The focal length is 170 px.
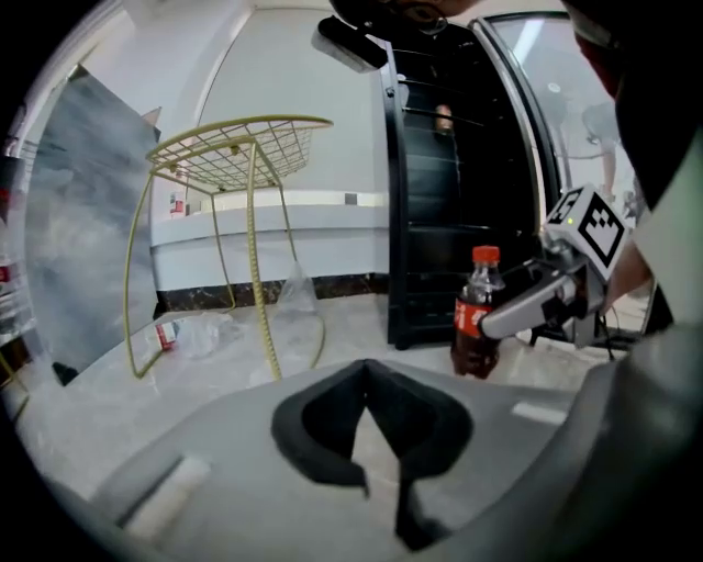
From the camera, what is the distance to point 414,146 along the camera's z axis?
0.49m

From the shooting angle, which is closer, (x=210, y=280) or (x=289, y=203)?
(x=210, y=280)

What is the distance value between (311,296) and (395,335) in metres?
0.35

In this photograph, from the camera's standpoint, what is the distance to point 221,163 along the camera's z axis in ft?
2.02

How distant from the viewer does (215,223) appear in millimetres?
434

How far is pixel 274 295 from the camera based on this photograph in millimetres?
621

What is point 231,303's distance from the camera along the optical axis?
22.46 inches

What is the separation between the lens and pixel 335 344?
14.58 inches

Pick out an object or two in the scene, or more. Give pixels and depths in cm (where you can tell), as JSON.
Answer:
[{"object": "yellow wire stand", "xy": [247, 165]}, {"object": "fridge", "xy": [438, 198], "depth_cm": 53.2}, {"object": "clear plastic bag", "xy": [289, 294]}]

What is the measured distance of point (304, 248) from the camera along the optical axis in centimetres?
62.6

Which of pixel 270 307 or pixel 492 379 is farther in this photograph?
pixel 270 307

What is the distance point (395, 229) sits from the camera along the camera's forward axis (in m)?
0.28

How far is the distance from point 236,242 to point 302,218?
0.880 feet

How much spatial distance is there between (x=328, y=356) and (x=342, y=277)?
0.40 m

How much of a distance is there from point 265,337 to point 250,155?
0.938 ft

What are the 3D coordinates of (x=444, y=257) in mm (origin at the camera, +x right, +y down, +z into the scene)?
(247, -58, 444)

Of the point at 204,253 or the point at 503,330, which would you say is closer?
the point at 503,330

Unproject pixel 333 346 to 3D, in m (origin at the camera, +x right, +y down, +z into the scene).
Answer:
(-0.056, 0.157, 0.361)
